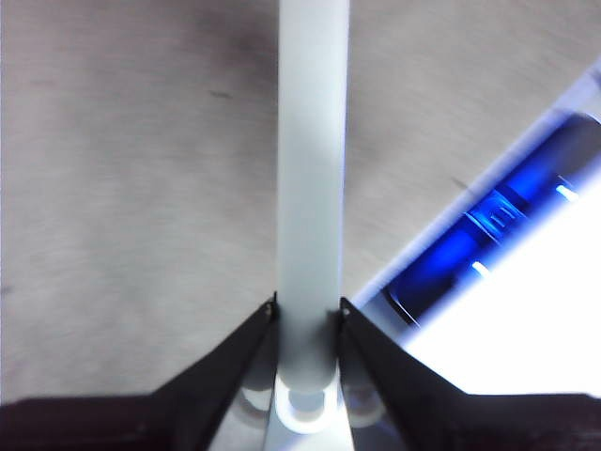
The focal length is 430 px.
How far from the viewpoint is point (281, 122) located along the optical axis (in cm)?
11.0

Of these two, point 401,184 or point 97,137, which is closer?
point 401,184

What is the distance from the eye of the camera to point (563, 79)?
24.0cm

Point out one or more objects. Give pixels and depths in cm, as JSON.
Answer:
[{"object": "brush handle", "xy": [313, 169], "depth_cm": 10.8}]

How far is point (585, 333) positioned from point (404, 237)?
115 millimetres

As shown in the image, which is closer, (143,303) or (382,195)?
(382,195)

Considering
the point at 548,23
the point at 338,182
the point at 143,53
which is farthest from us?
the point at 143,53

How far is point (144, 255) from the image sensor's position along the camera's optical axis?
0.283 metres

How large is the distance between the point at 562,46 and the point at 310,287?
22.2 cm

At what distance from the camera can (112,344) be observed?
0.291 meters

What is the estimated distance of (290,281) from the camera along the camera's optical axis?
11.5cm

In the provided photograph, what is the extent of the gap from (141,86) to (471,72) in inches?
8.02

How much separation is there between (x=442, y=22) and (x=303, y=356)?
0.215 metres

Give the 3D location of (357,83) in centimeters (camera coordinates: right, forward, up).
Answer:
(3.0, 25.6, 8.6)

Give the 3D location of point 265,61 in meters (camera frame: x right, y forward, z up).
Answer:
(-0.026, 0.263, 0.101)

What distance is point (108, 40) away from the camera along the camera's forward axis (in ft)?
0.911

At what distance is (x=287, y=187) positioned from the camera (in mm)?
111

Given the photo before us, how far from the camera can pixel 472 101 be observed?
0.812 feet
